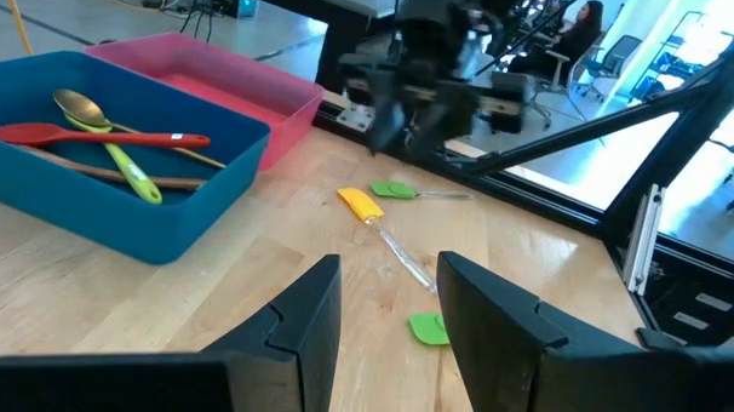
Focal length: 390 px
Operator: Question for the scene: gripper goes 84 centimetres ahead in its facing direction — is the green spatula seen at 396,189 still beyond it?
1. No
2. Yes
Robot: 1
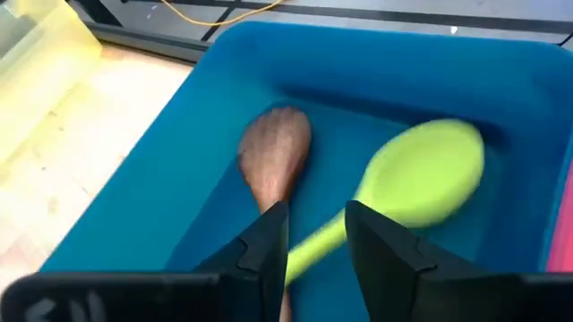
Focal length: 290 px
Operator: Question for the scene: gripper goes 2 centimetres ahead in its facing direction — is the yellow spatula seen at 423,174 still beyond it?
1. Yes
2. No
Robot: 1
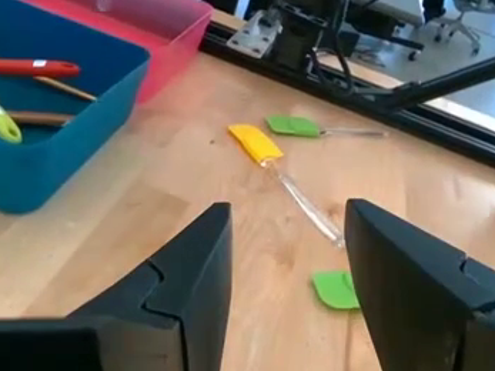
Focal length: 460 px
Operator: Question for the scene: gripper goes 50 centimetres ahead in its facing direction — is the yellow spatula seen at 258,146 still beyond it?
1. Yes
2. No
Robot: 2
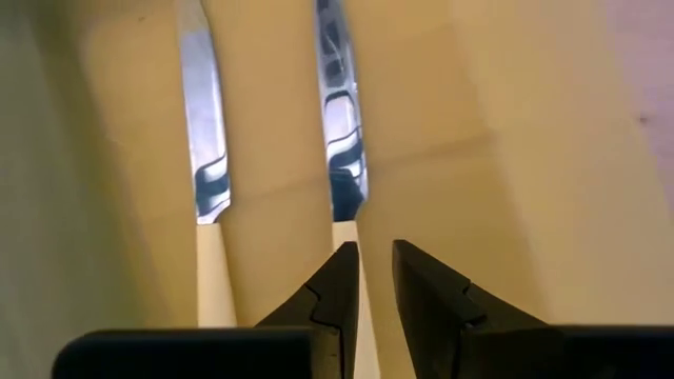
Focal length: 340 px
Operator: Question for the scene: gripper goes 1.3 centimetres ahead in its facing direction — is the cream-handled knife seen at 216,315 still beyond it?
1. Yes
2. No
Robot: 1
